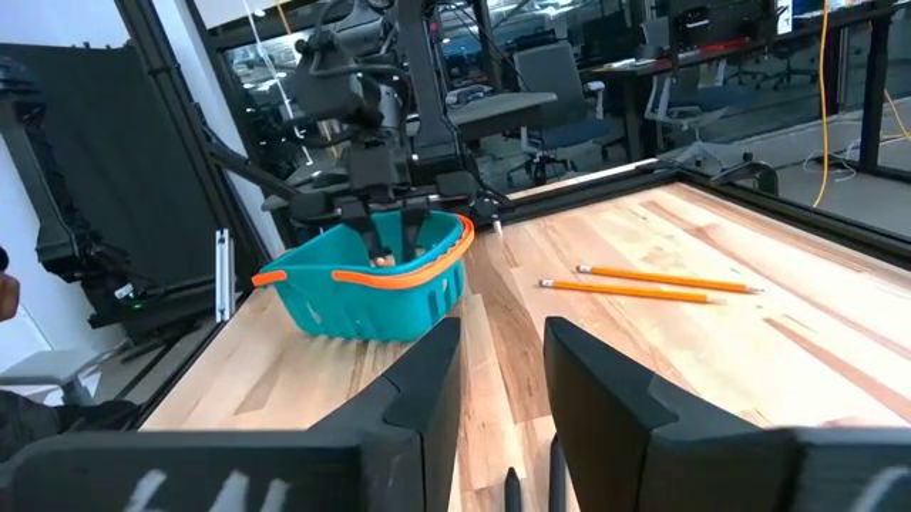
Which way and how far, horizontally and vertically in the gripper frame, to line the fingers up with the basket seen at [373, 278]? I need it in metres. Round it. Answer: Left: 0.09 metres; down: 0.12 metres
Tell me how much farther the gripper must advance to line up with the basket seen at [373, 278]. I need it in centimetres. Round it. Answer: 30 centimetres
